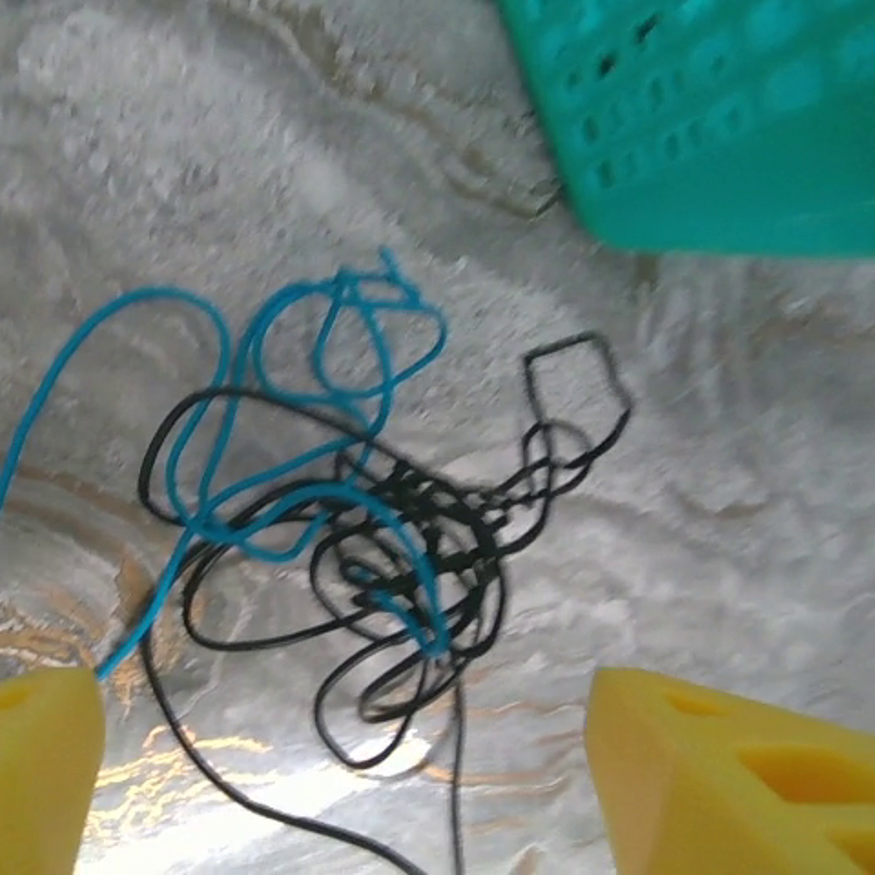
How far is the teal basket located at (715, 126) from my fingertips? 12.1 centimetres.
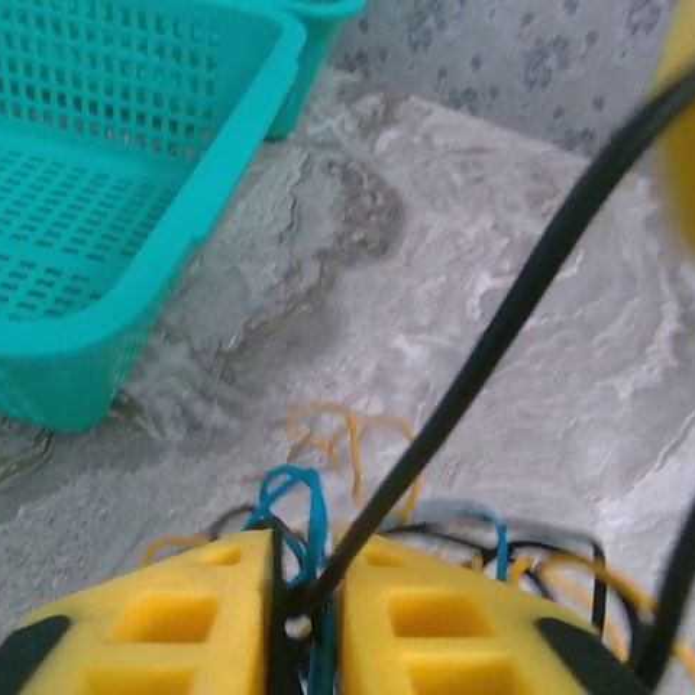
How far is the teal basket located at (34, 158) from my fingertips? 35.5 centimetres.
